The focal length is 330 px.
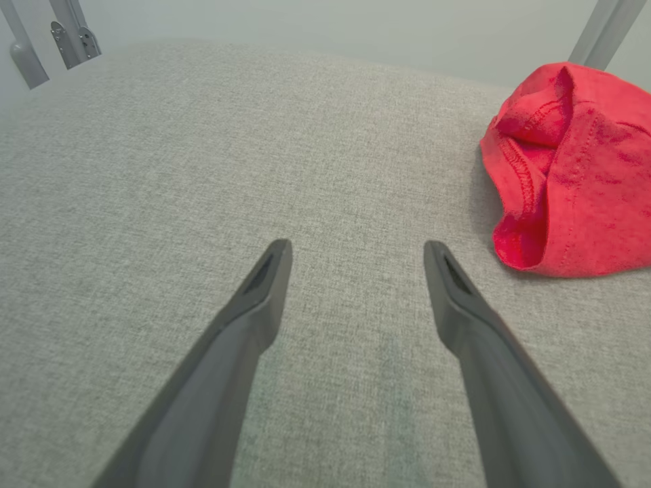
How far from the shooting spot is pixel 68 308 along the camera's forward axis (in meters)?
0.142

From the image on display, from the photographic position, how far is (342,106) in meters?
0.256

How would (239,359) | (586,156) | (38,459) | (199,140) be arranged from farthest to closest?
(199,140) → (586,156) → (38,459) → (239,359)

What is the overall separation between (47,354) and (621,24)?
81.0cm

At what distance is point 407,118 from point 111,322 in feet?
0.741

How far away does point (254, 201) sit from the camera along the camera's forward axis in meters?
0.182

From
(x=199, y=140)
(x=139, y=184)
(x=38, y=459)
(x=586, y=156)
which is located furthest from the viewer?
(x=199, y=140)

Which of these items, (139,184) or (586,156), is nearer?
(586,156)

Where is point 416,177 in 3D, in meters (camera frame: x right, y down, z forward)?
(0.056, -0.041, 0.200)

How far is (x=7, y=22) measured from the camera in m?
0.575

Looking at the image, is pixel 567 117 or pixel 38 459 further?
pixel 567 117

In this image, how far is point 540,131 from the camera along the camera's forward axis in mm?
161

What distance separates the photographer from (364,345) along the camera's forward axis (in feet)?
0.445

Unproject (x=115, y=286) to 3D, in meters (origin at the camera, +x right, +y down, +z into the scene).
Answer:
(-0.091, 0.018, 0.148)

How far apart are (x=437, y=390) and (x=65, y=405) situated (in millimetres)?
136

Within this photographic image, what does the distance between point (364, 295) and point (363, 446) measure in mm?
58

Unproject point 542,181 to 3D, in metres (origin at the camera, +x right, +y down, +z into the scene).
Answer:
(0.103, -0.030, 0.150)

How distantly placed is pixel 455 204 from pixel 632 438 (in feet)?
0.419

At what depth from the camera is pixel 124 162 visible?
0.202 meters

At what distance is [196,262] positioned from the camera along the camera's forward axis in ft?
0.516

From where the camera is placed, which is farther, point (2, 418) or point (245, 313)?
point (2, 418)

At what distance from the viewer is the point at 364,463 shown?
4.45 inches

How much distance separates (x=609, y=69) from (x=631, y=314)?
0.639m
